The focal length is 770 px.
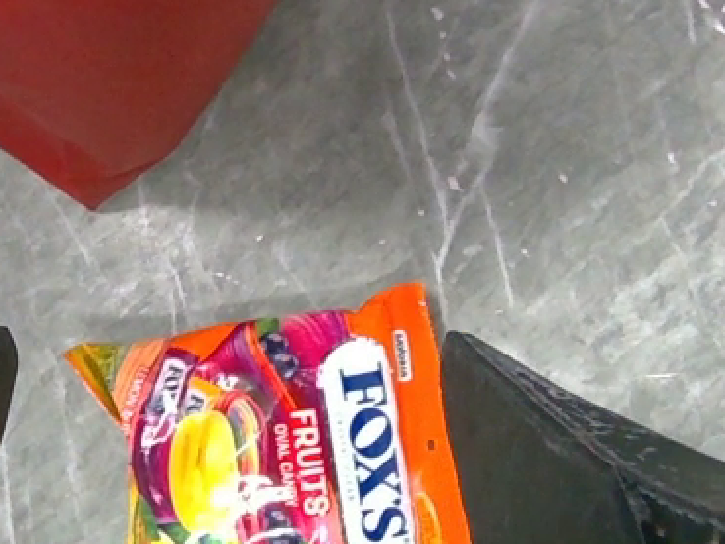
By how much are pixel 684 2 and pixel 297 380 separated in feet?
0.802

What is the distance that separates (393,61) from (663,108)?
123 millimetres

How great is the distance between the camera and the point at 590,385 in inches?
14.26

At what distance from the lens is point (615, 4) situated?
369 millimetres

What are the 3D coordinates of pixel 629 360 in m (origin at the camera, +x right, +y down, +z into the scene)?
(0.117, 0.039, 0.362)

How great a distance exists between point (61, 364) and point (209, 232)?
0.336ft

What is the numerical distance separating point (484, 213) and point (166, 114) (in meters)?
0.162

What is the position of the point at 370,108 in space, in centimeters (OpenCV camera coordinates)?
(0.3, -7.9, 37.4)

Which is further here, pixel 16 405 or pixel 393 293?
pixel 16 405

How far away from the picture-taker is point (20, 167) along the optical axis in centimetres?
38.5

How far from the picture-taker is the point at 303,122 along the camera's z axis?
0.376m

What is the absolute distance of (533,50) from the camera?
371 mm

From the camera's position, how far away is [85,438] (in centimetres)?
37.6

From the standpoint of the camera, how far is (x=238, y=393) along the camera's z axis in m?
0.339

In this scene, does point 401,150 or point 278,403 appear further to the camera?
point 401,150

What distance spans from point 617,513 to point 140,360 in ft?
0.956

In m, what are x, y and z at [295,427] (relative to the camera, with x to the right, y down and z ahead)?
(-0.030, 0.067, 0.336)

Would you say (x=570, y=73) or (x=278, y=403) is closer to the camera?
(x=278, y=403)

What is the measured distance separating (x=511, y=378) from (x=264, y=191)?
263 millimetres

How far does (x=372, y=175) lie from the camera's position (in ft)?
1.222

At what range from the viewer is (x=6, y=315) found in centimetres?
38.2
